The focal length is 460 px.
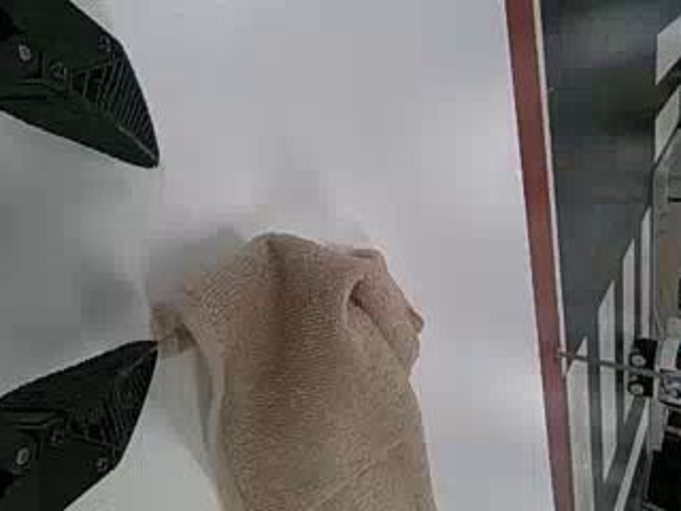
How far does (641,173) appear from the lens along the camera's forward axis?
533.1cm

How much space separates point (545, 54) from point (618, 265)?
9.448ft

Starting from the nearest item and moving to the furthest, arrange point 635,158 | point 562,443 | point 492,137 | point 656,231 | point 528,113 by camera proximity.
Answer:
point 492,137 → point 528,113 → point 562,443 → point 635,158 → point 656,231

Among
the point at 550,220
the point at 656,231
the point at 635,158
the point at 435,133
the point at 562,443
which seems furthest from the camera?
the point at 656,231

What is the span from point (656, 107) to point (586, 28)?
10.420 ft

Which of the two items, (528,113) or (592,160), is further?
(592,160)

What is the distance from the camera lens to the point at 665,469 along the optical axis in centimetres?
765.7

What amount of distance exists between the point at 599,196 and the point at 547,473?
3.87 m

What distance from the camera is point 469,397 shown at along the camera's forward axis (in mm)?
477

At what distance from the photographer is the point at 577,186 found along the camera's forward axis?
344.0 centimetres

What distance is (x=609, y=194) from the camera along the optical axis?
13.806ft

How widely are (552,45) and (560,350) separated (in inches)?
83.14

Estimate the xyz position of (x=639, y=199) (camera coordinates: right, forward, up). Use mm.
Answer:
(3404, 5307, 644)

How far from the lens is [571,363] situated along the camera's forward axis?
3.67 metres

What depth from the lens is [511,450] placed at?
573mm

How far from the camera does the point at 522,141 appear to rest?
8.475 feet

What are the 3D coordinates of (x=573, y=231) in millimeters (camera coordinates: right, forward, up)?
(1735, 3472, 183)

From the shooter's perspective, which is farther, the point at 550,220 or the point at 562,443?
the point at 562,443

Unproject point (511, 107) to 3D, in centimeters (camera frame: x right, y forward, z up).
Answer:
(17.4, 47.3, 15.1)

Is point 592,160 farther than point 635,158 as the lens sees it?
No

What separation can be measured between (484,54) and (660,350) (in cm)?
618.0

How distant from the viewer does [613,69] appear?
4.01 metres

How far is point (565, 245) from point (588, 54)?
1433 mm
